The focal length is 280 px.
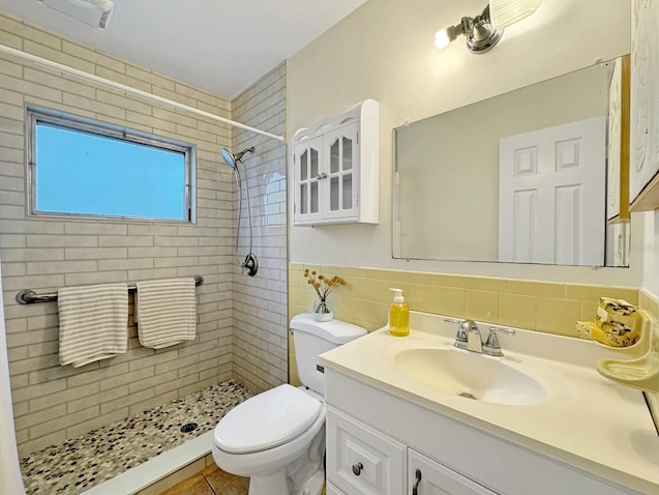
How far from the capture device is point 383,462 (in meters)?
0.78

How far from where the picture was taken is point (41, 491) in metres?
1.35

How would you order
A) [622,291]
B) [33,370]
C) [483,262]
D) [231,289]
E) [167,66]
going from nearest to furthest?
[622,291] < [483,262] < [33,370] < [167,66] < [231,289]

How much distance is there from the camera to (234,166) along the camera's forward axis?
2.13 metres

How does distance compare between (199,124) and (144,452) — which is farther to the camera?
(199,124)

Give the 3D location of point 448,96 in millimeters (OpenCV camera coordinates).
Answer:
(482, -610, 1126)

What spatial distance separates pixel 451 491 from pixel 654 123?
0.82 m

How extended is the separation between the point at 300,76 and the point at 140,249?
1.59 meters

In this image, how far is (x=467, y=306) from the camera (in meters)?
1.06

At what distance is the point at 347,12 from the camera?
1.46m

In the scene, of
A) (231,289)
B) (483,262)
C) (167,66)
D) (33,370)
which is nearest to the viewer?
(483,262)

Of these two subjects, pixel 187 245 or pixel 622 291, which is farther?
pixel 187 245

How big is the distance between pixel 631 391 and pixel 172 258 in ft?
7.83

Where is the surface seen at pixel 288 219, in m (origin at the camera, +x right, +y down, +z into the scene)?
(-0.28, -0.19, 1.89)

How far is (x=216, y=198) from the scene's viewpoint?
2316 millimetres

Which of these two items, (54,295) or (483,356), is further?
(54,295)

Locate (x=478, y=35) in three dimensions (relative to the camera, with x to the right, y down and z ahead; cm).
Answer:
(54, -77, 101)

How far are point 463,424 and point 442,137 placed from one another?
3.35 ft

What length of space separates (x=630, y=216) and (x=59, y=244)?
2.57 metres

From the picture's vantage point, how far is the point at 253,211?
2.20 metres

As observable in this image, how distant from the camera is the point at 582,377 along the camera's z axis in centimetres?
77

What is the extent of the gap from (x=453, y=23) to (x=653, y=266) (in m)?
1.07

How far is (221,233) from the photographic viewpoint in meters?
2.35
